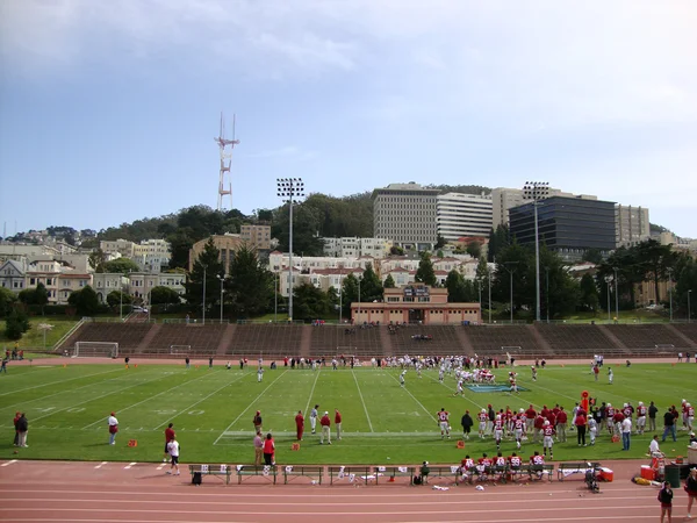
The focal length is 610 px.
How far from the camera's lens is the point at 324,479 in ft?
61.5

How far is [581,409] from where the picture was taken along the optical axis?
79.2ft

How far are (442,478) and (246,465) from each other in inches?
242

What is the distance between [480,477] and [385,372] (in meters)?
33.3

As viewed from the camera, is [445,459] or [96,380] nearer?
[445,459]

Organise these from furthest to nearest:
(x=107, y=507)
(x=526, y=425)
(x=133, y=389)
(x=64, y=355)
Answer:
(x=64, y=355), (x=133, y=389), (x=526, y=425), (x=107, y=507)

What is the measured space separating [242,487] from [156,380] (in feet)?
93.6

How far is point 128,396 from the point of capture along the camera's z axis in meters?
35.8

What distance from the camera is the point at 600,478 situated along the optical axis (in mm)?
18672

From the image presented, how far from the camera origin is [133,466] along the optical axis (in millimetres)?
20234

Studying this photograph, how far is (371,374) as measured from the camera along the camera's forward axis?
49.8 metres

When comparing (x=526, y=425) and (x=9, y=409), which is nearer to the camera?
(x=526, y=425)

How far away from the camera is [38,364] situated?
5559cm

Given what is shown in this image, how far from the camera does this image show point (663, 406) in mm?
32562

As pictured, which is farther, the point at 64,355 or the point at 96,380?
the point at 64,355

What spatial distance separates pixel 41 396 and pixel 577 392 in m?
32.1

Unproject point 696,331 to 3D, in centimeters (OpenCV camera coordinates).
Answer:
(4218, 852, 7425)

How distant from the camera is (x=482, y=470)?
61.4 ft

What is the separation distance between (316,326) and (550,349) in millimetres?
27530

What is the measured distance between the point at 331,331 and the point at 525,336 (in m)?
23.2

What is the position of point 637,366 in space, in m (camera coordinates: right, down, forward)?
(26.00, 9.47, 55.16)

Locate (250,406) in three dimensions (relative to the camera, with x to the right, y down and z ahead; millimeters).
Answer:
(-5274, 7770, 32906)

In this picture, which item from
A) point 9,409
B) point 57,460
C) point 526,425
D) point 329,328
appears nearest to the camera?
point 57,460
